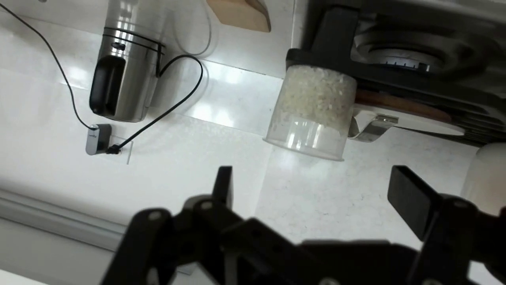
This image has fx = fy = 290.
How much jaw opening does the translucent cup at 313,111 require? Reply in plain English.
The true width of the translucent cup at 313,111 is 5.8 cm.
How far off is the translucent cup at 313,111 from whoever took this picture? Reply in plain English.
The distance from the camera to the translucent cup at 313,111 is 21.0 cm.
